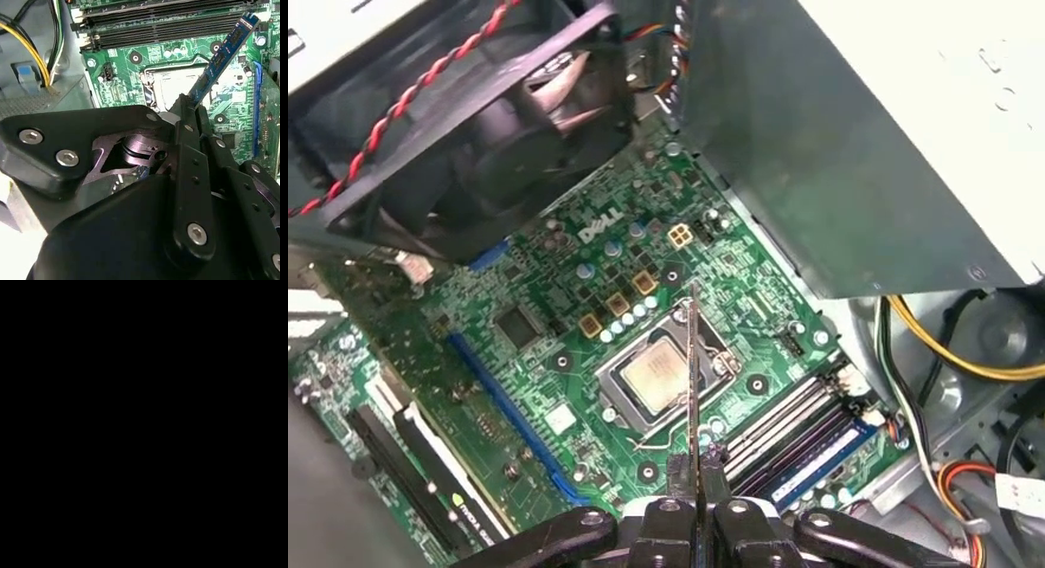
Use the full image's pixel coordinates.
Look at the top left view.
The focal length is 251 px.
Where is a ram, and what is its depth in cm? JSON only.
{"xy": [224, 54], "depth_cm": 15.2}
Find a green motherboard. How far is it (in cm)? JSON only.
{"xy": [127, 63], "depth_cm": 23.9}
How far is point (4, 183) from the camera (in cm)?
7.3
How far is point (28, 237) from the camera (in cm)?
7.1
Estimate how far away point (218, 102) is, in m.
0.25
